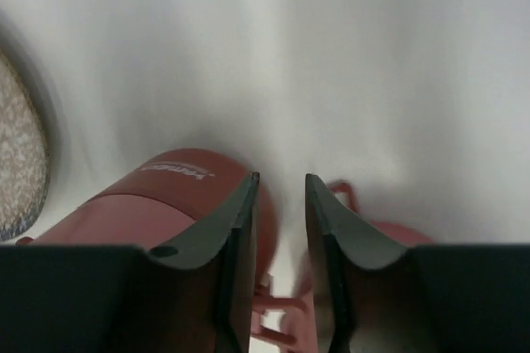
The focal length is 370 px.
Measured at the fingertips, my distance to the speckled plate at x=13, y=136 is 33.7 centimeters.
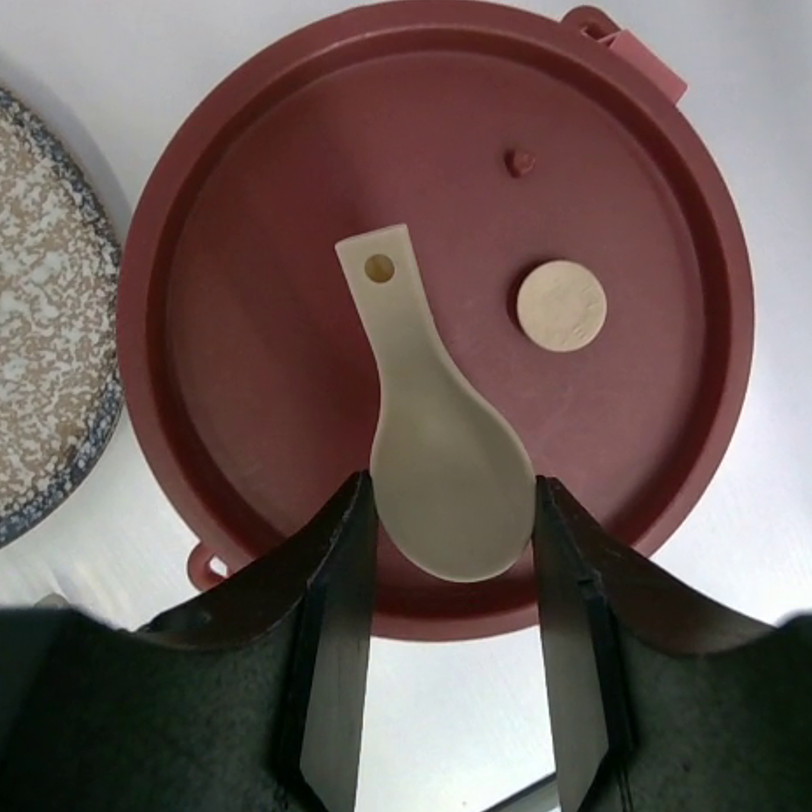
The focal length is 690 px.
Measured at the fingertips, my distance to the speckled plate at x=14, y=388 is 30.9 centimeters.
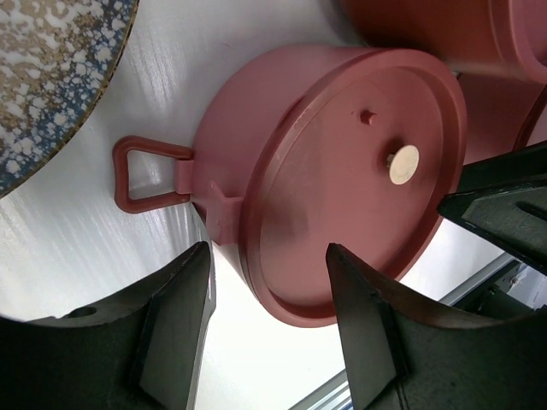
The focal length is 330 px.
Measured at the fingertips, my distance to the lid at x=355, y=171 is 5.5 centimeters.
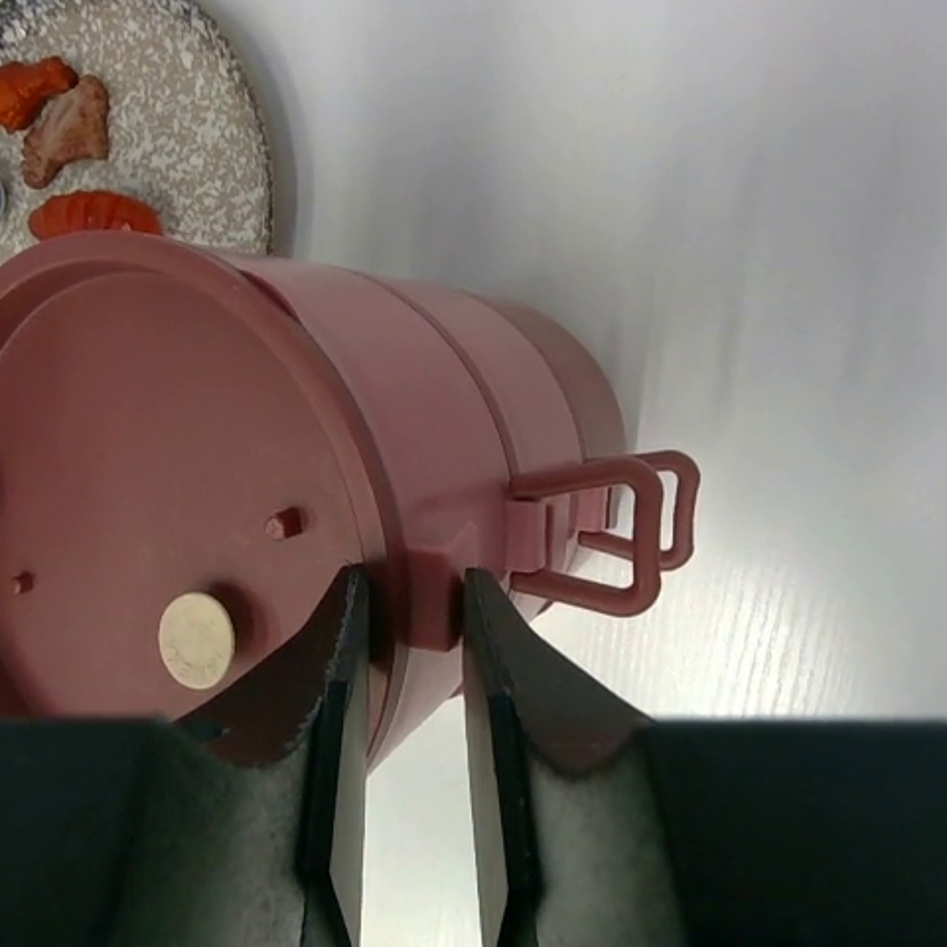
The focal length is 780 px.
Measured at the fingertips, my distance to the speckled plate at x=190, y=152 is 36.2 centimeters.
